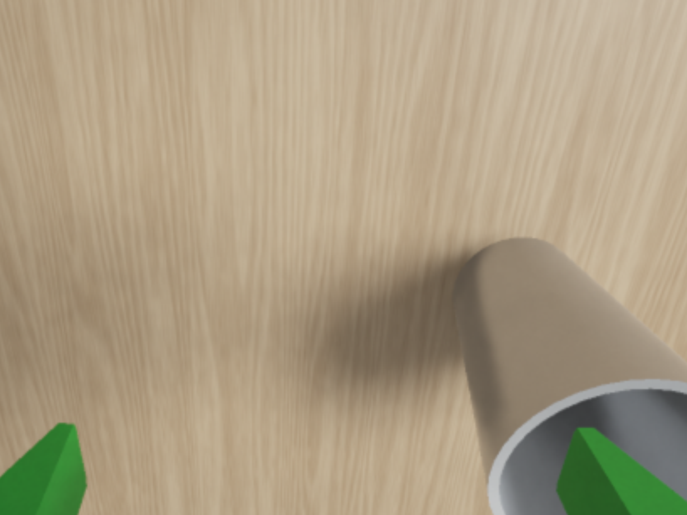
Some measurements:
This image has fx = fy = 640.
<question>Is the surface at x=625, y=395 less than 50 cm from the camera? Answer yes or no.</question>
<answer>Yes</answer>
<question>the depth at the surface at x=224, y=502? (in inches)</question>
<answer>Roughly 12.8 in from the viewpoint.</answer>
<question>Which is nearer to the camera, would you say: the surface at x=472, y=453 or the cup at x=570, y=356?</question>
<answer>The cup at x=570, y=356 is nearer the lens.</answer>
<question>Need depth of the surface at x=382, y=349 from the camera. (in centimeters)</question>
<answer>The surface at x=382, y=349 sits about 28.5 cm away.</answer>
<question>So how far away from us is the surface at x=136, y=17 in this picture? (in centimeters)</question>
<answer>I'd say 21.8 cm.</answer>
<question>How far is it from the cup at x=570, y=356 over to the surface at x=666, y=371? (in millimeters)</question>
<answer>It's about 22 mm.</answer>
